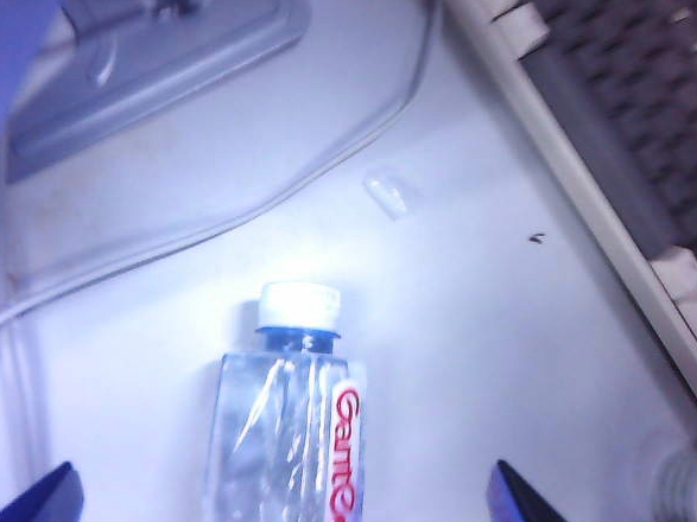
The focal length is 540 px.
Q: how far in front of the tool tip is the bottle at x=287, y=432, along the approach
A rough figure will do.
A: Approximately 6 centimetres.
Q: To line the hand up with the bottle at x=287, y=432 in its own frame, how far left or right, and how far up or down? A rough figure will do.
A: Left by 1 centimetre / down by 6 centimetres.
